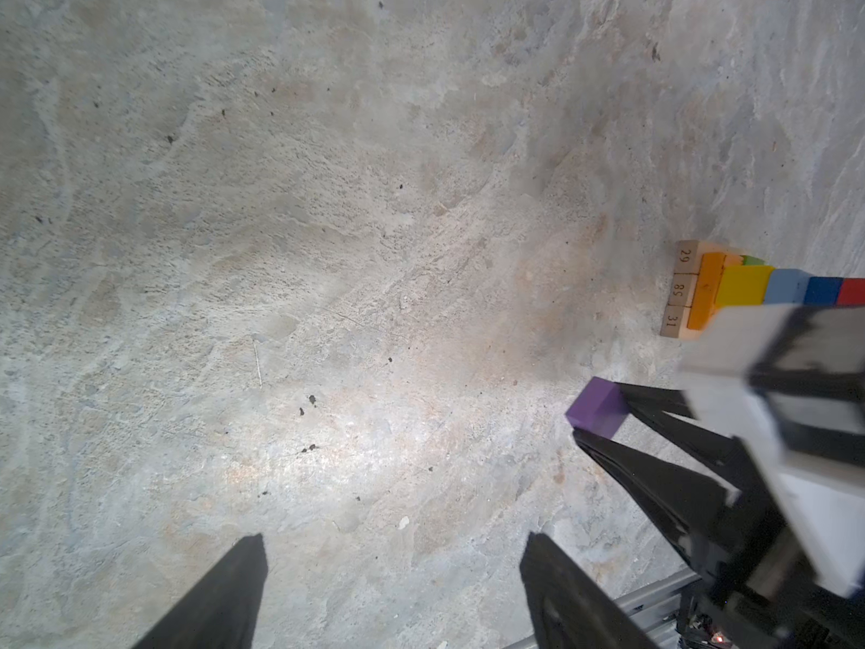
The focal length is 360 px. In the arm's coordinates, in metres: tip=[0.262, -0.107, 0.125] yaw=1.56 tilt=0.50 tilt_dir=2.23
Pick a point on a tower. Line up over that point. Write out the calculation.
Tower: pixel (737, 288)
Spot straight below the gripper: (305, 409)
Gap right in the image ≈ 0.312 m
Gap up in the image ≈ 0.059 m
Image right, in the arm's axes = (cos(yaw), sin(yaw)) = (cos(1.56), sin(1.56)) = (0.011, 1.000)
Image up, in the arm's axes = (-sin(yaw), cos(yaw)) = (-1.000, 0.011)
Move = gap right × image right + gap up × image up = 0.312 × (0.011, 1.000) + 0.059 × (-1.000, 0.011) = (-0.056, 0.313) m
New position = tip + move = (0.262, -0.107) + (-0.056, 0.313) = (0.206, 0.206) m
Distance to move = √((-0.056)² + 0.313²) = 0.318 m
Already lined up (within 0.02 m)? 0.318 ≥ 0.02, so no
